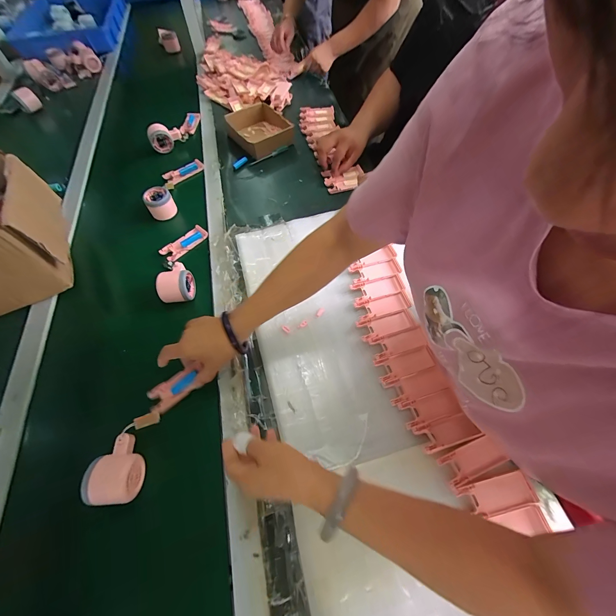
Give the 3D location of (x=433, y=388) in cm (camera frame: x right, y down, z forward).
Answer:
(20.5, 13.1, 47.0)

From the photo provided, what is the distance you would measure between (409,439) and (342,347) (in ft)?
0.582

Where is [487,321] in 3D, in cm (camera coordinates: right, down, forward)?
(14.8, 1.1, 23.5)

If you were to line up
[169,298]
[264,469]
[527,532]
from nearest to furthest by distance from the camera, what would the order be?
[264,469], [527,532], [169,298]

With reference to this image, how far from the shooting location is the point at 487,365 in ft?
0.872

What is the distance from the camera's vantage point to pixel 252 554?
0.368 meters

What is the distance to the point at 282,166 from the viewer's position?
2.585 ft

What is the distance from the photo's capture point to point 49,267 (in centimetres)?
52.0

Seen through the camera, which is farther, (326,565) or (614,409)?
(326,565)

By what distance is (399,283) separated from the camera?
1.863 ft

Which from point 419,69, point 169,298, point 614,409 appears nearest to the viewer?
point 614,409

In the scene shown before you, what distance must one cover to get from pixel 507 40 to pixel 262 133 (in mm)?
833

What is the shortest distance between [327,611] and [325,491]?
17.2cm

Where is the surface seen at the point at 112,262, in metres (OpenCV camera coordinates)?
(-0.505, -0.117, 0.739)

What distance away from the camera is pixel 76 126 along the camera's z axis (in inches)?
41.21

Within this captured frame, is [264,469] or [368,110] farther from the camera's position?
[368,110]

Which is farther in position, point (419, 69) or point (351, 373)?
point (419, 69)

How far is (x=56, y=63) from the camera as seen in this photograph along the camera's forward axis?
1.073 m

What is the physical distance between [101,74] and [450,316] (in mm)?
1486

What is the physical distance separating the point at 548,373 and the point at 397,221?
0.614ft

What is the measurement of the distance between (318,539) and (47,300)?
63.8 centimetres

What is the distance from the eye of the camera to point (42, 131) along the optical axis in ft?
3.192

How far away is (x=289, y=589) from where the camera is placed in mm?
350
